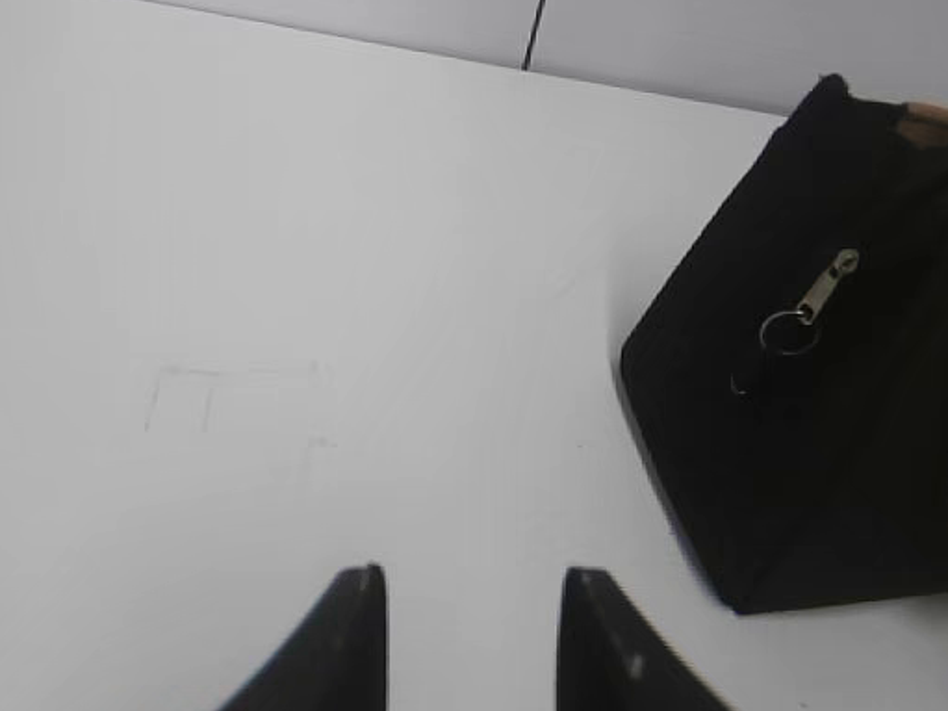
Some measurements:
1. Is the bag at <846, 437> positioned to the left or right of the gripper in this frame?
right
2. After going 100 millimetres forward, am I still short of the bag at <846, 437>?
yes
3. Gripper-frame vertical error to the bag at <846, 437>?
down: 67 millimetres
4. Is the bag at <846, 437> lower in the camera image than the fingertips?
no
